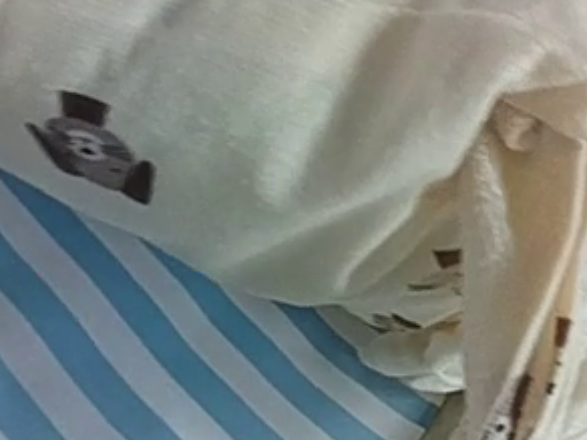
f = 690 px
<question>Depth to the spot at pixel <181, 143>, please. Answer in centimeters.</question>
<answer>Roughly 12.7 centimeters.</answer>
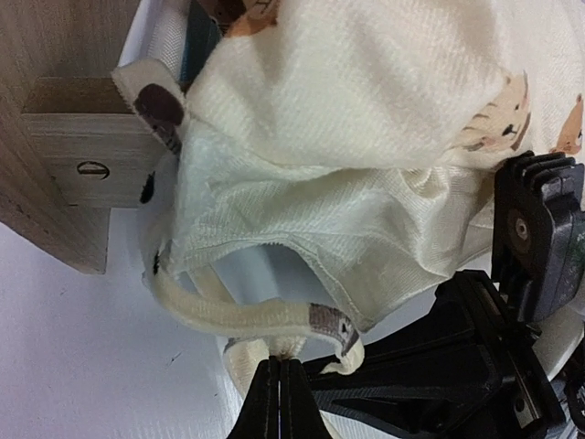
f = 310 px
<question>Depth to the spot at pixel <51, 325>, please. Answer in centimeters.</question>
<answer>Roughly 13.5 centimeters.</answer>
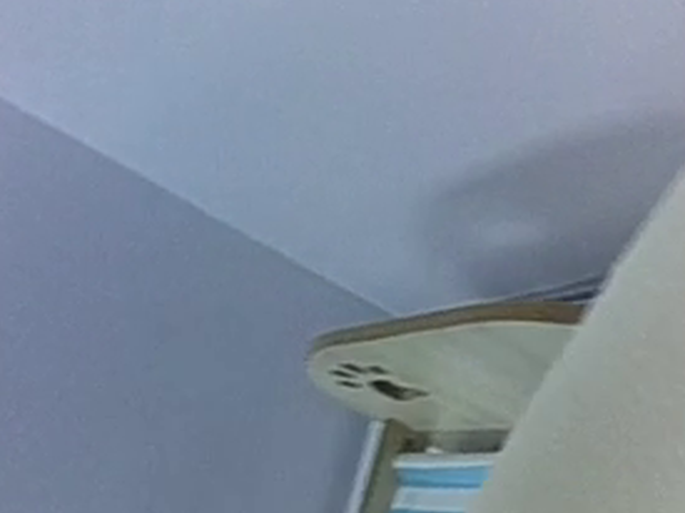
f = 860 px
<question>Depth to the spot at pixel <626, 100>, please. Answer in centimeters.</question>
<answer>Roughly 57.7 centimeters.</answer>
